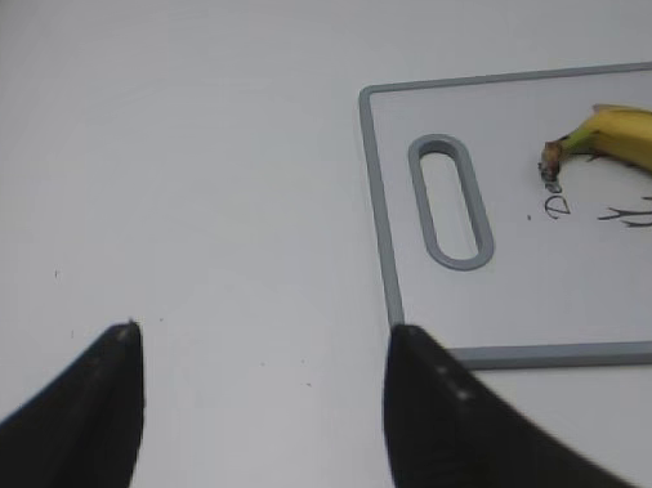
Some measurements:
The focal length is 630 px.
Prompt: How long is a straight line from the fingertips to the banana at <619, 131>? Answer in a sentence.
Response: From the fingertips, the distance to the banana at <619, 131> comes to 373 mm.

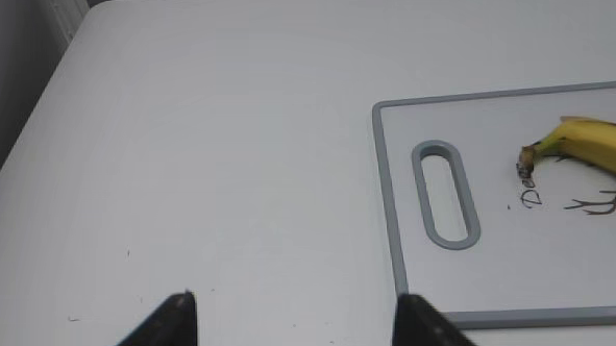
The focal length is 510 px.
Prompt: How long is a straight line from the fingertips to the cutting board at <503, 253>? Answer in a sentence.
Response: From the fingertips, the distance to the cutting board at <503, 253> comes to 295 mm.

